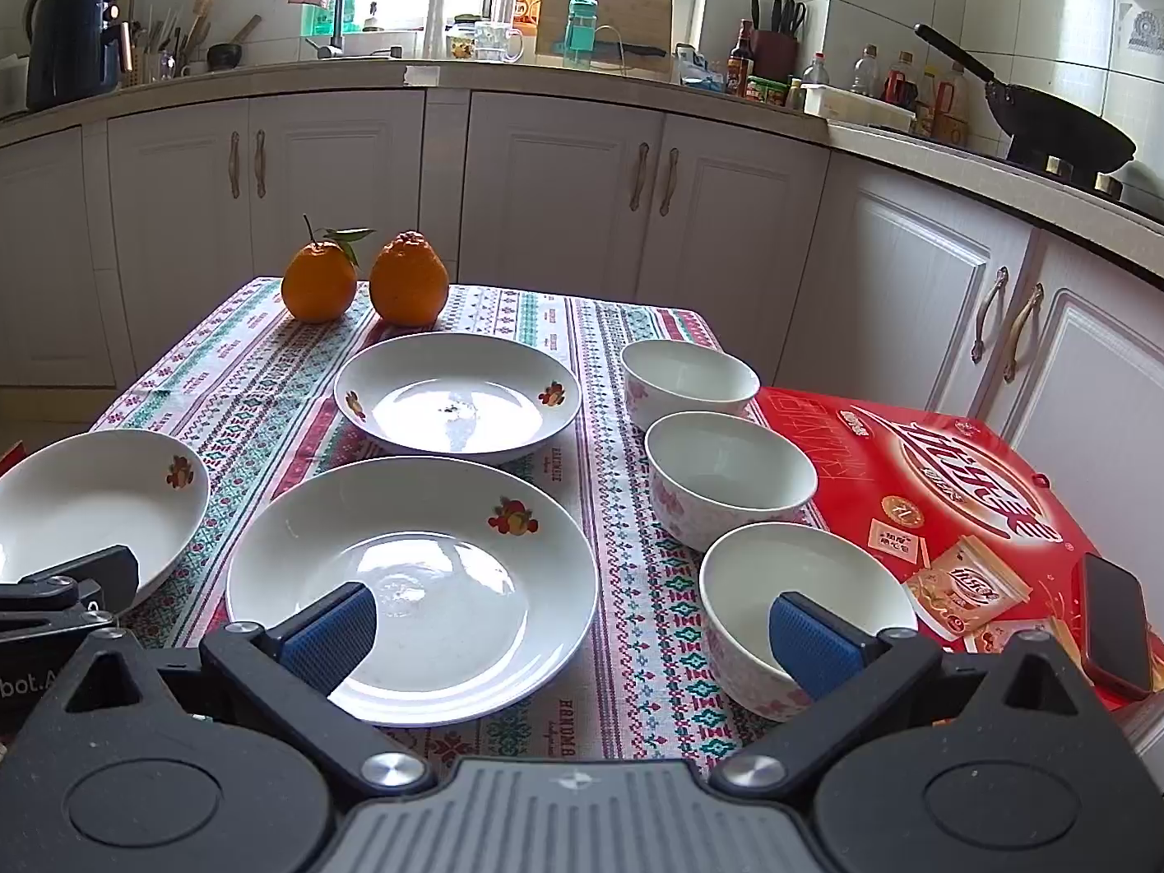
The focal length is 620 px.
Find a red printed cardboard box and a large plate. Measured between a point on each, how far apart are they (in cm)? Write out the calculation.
Red printed cardboard box: pixel (931, 494), depth: about 47.7 cm
Large plate: pixel (470, 397), depth: about 48.5 cm
Difference across the image: about 40.8 cm
Depth difference = 48.5 - 47.7 = 0.8 cm
Total distance = sqrt(difference across the image^2 + depth difference^2) = sqrt(40.8^2 + 0.8^2) = 40.8 cm
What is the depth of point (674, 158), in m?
1.122
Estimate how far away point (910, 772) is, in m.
0.051
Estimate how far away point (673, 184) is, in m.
1.134
